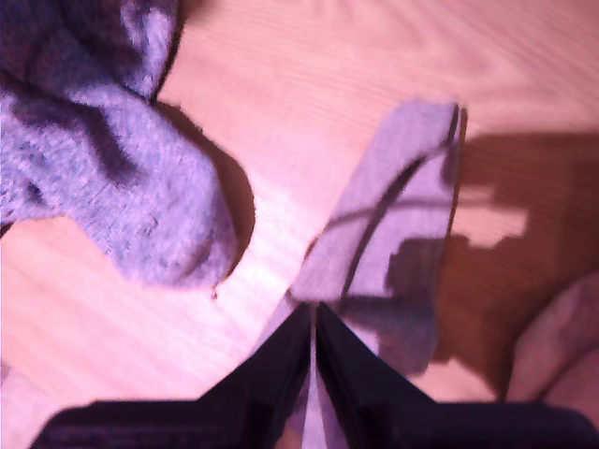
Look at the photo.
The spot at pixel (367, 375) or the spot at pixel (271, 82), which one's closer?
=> spot at pixel (367, 375)
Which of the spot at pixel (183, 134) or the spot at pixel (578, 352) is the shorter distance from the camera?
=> spot at pixel (578, 352)
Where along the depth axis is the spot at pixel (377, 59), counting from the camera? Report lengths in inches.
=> 8.8
